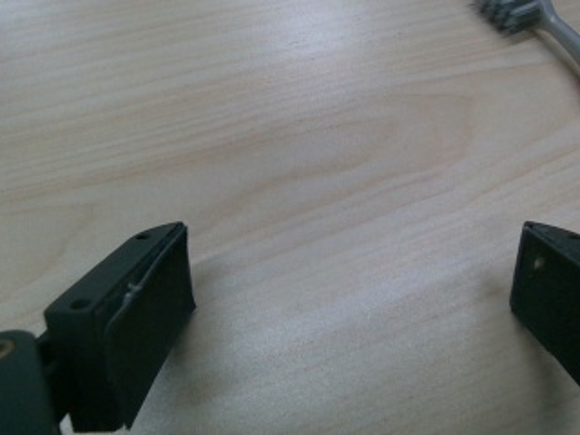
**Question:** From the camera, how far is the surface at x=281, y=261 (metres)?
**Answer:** The camera is 0.107 m from the surface at x=281, y=261.

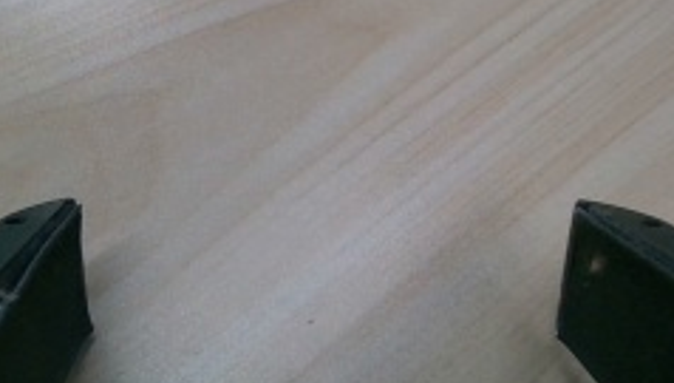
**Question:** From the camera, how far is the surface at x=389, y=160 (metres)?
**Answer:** The camera is 0.126 m from the surface at x=389, y=160.

